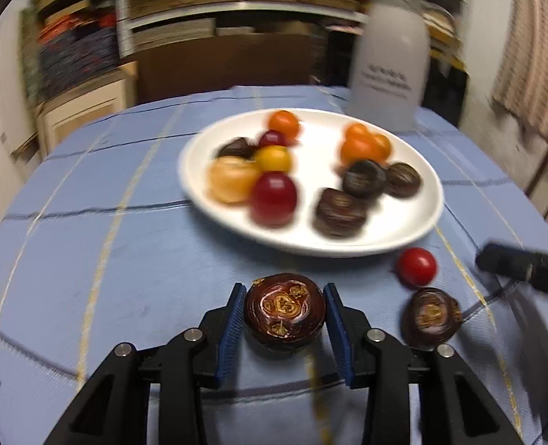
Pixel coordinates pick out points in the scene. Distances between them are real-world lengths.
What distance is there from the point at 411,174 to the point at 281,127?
0.149 m

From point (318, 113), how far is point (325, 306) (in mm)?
281

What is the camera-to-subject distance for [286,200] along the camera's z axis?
16.3 cm

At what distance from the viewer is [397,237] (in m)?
0.163

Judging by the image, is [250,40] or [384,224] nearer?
[384,224]

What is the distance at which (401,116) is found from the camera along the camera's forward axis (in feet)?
1.119

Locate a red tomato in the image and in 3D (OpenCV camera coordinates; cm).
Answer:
(416, 267), at (9.8, 3.0, 14.1)

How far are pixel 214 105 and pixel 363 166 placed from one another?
35.0 cm

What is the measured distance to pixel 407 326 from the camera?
4.78 inches

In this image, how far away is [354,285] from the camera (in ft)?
0.510

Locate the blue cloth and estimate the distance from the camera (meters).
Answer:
[92,270], 0.156 meters

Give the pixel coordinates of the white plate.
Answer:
(411, 224)

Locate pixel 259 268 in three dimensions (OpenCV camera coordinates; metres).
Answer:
(-0.010, 0.032, 0.165)

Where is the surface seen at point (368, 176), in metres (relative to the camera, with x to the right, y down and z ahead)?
(0.078, -0.039, 0.187)

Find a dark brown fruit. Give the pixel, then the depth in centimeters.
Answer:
(283, 309), 10.1 centimeters

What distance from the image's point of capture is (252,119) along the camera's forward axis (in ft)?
0.948

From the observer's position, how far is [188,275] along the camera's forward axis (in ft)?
0.521

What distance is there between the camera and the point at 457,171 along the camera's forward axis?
0.286m

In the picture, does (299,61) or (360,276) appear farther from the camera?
(299,61)

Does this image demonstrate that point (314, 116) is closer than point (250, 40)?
Yes

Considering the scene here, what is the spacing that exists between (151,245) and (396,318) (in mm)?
192
